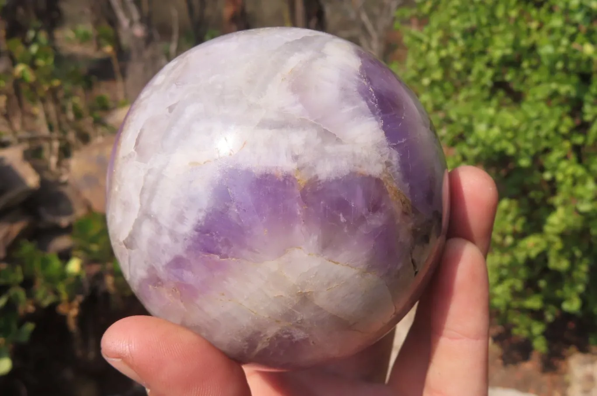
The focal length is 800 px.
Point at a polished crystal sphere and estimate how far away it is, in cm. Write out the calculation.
Location: (279, 197)
Opposite edges: (141, 94), (415, 299)
Span in the image = √((415 − 141)² + (299 − 94)²) = 342 px
Real span ≈ 8.5 cm
Distance from the camera = focal length × real span / span in the image = 800 × 8.5 / 342 = 19.9 cm
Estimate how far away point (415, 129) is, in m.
0.208
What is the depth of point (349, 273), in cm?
19.5
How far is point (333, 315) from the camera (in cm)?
19.8
